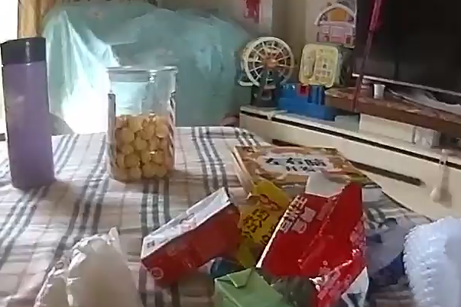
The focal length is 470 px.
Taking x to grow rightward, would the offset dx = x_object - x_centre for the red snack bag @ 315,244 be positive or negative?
positive
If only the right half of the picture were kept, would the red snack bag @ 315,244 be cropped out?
no
